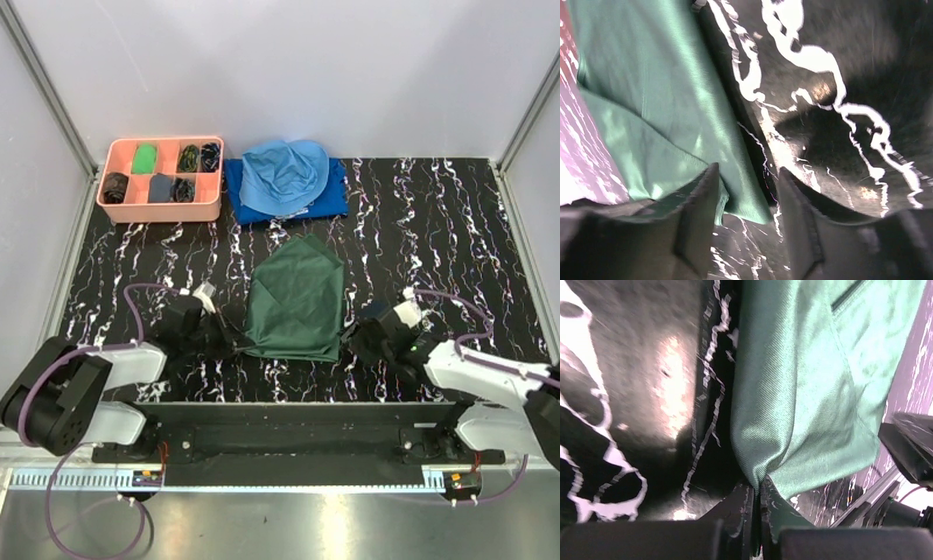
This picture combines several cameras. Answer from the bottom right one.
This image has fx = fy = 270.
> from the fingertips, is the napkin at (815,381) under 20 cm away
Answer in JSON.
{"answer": true}
